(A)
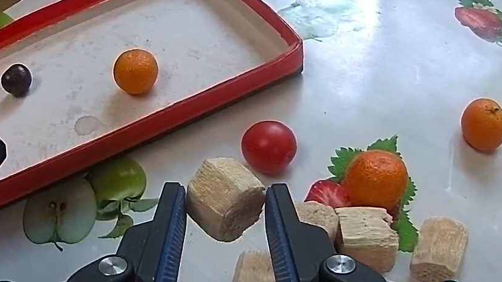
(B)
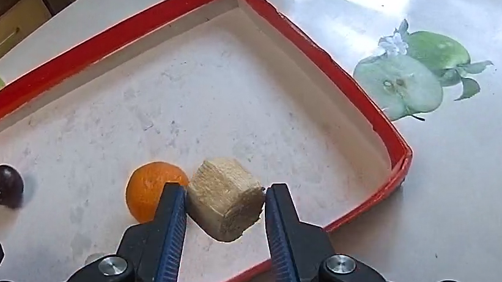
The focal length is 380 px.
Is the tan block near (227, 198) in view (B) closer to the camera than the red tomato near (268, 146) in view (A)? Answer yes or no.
Yes

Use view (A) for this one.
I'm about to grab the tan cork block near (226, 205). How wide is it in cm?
2.7

